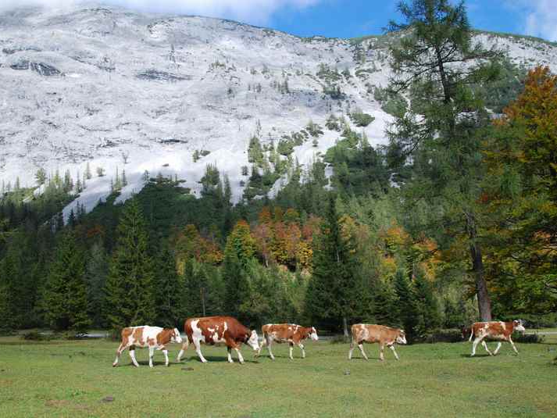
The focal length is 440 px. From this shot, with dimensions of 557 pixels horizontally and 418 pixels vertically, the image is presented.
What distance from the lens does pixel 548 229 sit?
23.2 metres

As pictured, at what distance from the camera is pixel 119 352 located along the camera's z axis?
662 inches

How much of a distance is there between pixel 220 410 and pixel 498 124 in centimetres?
1992

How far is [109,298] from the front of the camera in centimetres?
4791

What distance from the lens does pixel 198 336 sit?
18.1 m

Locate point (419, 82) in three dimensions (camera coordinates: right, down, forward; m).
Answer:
(7.81, -7.02, 24.50)

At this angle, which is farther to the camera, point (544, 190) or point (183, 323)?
point (183, 323)

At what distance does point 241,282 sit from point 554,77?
183 feet

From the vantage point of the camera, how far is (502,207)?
2216 centimetres

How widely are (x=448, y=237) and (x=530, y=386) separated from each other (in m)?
11.5

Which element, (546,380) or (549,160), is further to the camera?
(549,160)

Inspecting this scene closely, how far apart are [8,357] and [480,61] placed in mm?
27768

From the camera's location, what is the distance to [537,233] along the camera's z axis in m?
23.9

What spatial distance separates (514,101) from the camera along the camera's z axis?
25.0m

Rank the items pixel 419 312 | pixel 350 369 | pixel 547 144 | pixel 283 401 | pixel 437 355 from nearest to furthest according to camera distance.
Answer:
pixel 283 401, pixel 350 369, pixel 437 355, pixel 547 144, pixel 419 312

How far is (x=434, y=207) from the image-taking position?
23648mm

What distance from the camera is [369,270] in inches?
2765

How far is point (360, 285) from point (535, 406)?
137 feet

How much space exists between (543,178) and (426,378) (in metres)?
15.4

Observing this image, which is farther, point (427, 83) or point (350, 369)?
point (427, 83)

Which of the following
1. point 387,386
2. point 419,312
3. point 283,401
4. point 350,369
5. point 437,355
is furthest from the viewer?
point 419,312

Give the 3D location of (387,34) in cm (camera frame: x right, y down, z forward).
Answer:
(670, -1067, 2701)

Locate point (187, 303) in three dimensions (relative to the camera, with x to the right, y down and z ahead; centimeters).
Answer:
(-1445, 1495, 6938)
